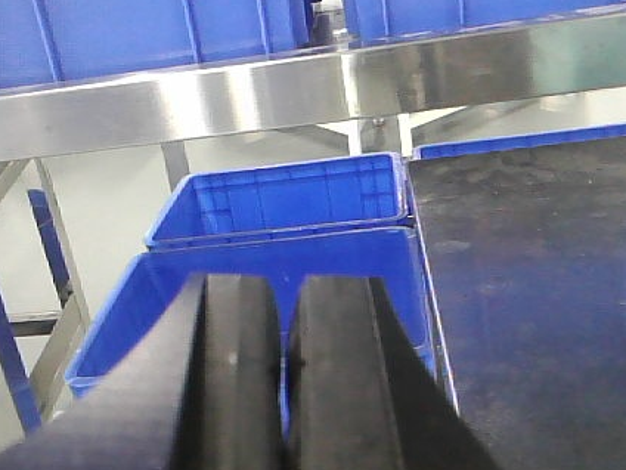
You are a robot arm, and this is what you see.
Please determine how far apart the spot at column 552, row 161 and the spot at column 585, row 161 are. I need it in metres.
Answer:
Somewhere around 0.023 metres.
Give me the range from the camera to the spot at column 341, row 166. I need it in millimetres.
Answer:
1380 millimetres from the camera.
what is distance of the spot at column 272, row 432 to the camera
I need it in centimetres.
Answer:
Approximately 8.9 centimetres.
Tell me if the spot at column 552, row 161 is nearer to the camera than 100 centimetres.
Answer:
yes
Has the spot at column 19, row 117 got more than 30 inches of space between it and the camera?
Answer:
no
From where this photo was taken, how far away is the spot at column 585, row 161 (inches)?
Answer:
Maybe 23.0 inches.
